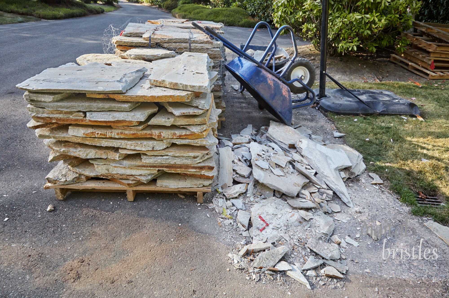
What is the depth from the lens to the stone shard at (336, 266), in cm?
262.7
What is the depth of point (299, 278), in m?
2.539
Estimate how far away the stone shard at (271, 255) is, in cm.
262.7
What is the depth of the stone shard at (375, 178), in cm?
385.4
